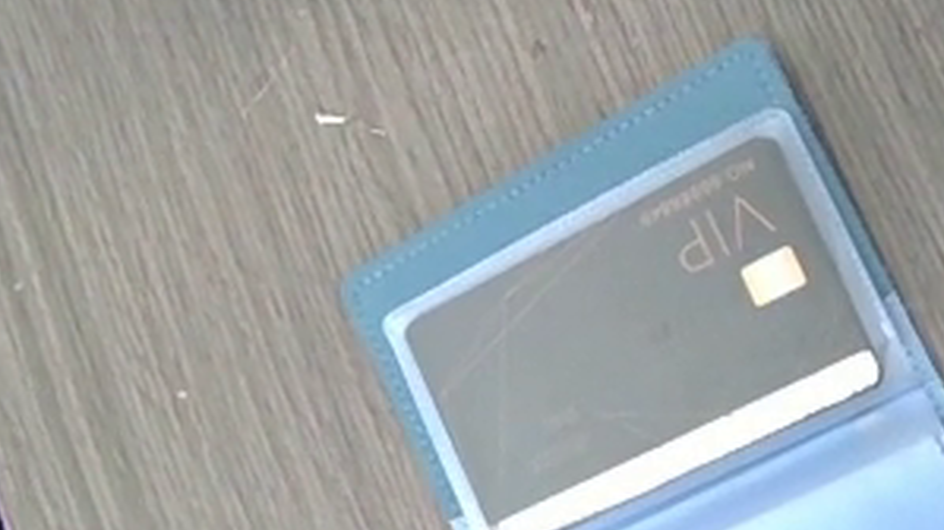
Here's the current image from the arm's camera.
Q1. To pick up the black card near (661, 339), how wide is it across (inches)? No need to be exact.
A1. 2 in

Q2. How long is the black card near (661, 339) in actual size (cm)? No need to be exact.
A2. 9 cm

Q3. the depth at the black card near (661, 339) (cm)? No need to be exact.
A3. 27 cm

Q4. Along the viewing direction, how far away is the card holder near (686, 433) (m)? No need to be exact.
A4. 0.27 m

